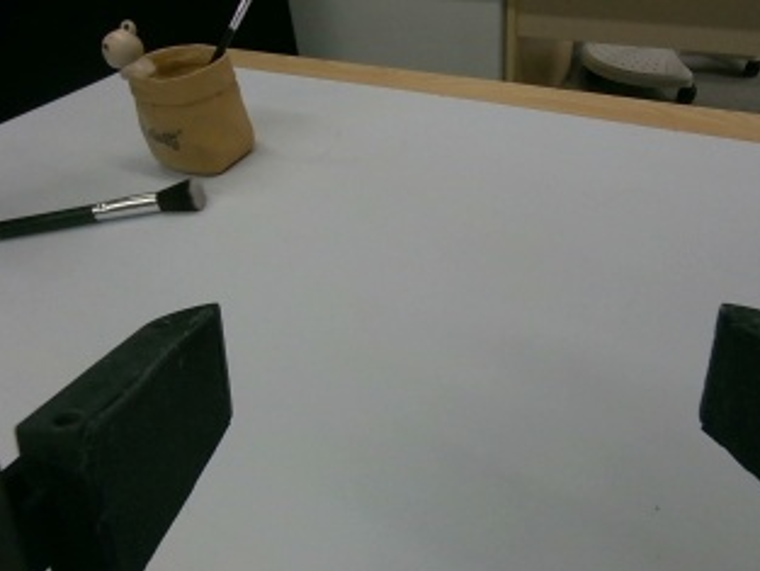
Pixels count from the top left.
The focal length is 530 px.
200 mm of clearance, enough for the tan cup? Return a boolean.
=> True
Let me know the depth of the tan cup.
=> ~379 mm.
